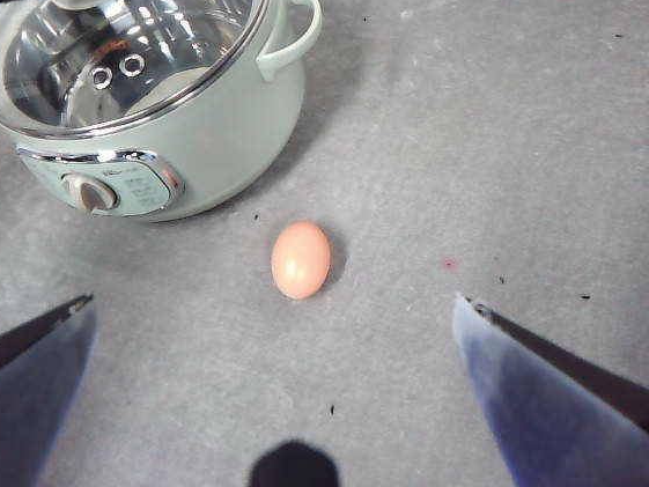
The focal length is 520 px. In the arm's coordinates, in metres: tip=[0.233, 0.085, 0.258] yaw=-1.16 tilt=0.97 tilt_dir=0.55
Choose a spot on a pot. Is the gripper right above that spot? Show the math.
Pot: pixel (146, 93)
Spot straight below the gripper: (358, 456)
Error right in the picture ≈ -0.174 m
Error up in the picture ≈ 0.311 m
Picture right, in the arm's axes = (cos(yaw), sin(yaw)) = (cos(-1.16), sin(-1.16)) = (0.399, -0.917)
Picture up, in the arm's axes = (-sin(yaw), cos(yaw)) = (0.917, 0.399)
Move = error right · picture right + error up · picture up = -0.174 · (0.399, -0.917) + 0.311 · (0.917, 0.399) = (0.216, 0.284) m
Target = tip + move = (0.233, 0.085) + (0.216, 0.284) = (0.449, 0.369) m
Distance to move = √(0.216² + 0.284²) = 0.357 m
Lined up (within 0.02 m)? 0.357 ≥ 0.02, so no
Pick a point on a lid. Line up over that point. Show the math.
Lid: pixel (87, 61)
Spot straight below the gripper: (358, 456)
Error right in the picture ≈ -0.216 m
Error up in the picture ≈ 0.319 m
Picture right, in the arm's axes = (cos(yaw), sin(yaw)) = (cos(-1.16), sin(-1.16)) = (0.399, -0.917)
Picture up, in the arm's axes = (-sin(yaw), cos(yaw)) = (0.917, 0.399)
Move = error right · picture right + error up · picture up = -0.216 · (0.399, -0.917) + 0.319 · (0.917, 0.399) = (0.206, 0.325) m
Target = tip + move = (0.233, 0.085) + (0.206, 0.325) = (0.439, 0.410) m
Distance to move = √(0.206² + 0.325²) = 0.385 m
Lined up before the move (within 0.02 m)? 0.385 ≥ 0.02, so no
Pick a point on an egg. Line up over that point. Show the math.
Egg: pixel (300, 255)
Spot straight below the gripper: (358, 456)
Error right in the picture ≈ -0.029 m
Error up in the picture ≈ 0.125 m
Picture right, in the arm's axes = (cos(yaw), sin(yaw)) = (cos(-1.16), sin(-1.16)) = (0.399, -0.917)
Picture up, in the arm's axes = (-sin(yaw), cos(yaw)) = (0.917, 0.399)
Move = error right · picture right + error up · picture up = -0.029 · (0.399, -0.917) + 0.125 · (0.917, 0.399) = (0.103, 0.076) m
Target = tip + move = (0.233, 0.085) + (0.103, 0.076) = (0.336, 0.161) m
Distance to move = √(0.103² + 0.076²) = 0.128 m
Lined up before the move (within 0.02 m)? 0.128 ≥ 0.02, so no
